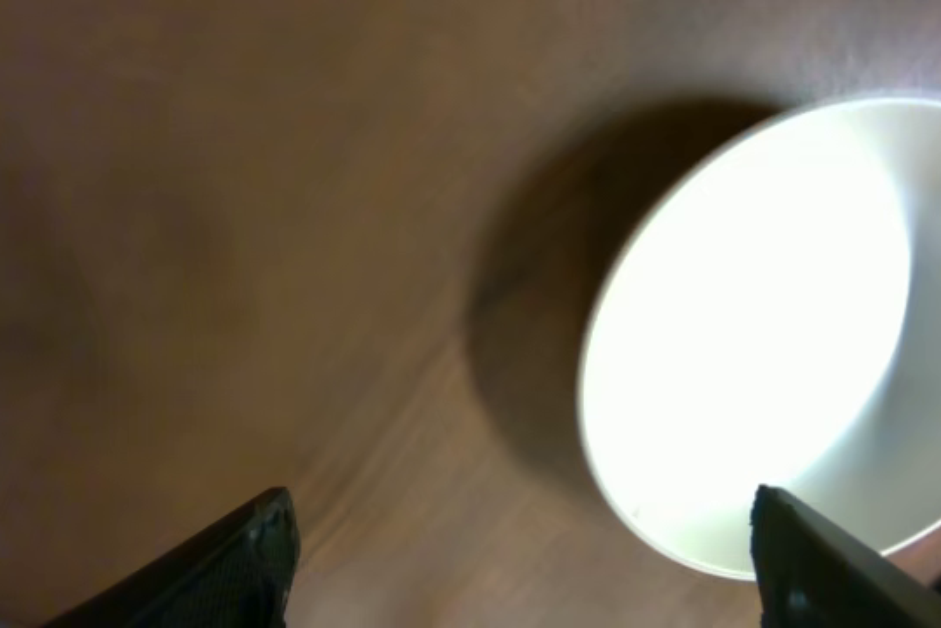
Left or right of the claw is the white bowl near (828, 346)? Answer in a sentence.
To grasp the white bowl, the jaws have to slide right.
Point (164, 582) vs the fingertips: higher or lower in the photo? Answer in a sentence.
Point (164, 582) is lower in the photo.
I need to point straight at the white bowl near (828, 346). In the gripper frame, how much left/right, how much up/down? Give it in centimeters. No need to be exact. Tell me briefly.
The gripper should go 16 cm right and 6 cm down.
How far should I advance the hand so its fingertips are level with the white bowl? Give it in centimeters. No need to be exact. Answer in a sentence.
The fingertips would draw level with the white bowl after a forward move of 18 cm.
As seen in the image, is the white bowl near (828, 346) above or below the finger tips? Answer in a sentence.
In the image, the white bowl near (828, 346) is above the finger tips.
